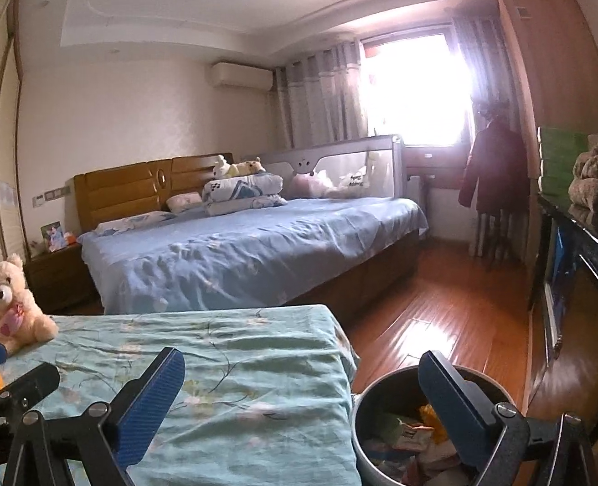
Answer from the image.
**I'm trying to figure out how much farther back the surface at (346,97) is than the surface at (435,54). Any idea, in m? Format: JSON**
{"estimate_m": 0.67}

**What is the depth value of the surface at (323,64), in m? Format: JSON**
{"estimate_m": 2.74}

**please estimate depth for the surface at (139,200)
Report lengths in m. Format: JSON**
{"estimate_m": 2.28}

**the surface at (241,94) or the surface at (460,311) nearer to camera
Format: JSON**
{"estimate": "surface at (460,311)"}

